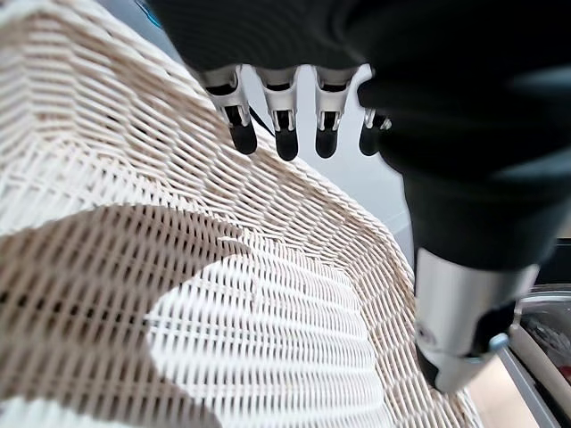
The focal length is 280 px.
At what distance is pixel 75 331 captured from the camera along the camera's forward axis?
0.113 m

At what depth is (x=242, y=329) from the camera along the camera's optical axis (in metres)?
0.170

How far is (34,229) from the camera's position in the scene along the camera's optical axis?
0.121 m

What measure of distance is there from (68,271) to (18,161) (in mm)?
59

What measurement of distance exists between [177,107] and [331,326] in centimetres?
19.6

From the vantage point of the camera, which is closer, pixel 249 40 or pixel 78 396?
pixel 249 40

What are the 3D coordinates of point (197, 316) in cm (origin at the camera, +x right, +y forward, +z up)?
(-5.2, 15.4, -4.8)

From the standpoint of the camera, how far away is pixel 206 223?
0.645ft

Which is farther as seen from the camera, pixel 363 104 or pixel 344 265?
pixel 344 265

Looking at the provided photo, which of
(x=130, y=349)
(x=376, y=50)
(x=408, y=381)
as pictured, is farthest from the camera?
(x=408, y=381)

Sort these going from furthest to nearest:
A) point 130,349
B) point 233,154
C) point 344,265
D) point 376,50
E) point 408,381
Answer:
point 344,265
point 408,381
point 233,154
point 130,349
point 376,50

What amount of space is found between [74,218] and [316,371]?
17.2cm

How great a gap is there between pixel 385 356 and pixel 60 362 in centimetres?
23.7

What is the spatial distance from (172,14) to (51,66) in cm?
10.8

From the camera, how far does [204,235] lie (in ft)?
0.618

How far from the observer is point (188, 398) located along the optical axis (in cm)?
13.0

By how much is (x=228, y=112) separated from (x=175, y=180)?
0.085m

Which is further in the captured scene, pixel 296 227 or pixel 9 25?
pixel 296 227

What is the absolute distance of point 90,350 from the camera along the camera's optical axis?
113 mm

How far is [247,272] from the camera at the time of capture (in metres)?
0.199

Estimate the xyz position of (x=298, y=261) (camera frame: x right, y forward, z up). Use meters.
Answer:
(0.006, 0.251, -0.029)

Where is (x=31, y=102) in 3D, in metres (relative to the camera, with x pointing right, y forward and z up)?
(-0.123, 0.132, 0.061)

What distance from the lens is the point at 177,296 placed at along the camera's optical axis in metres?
0.152
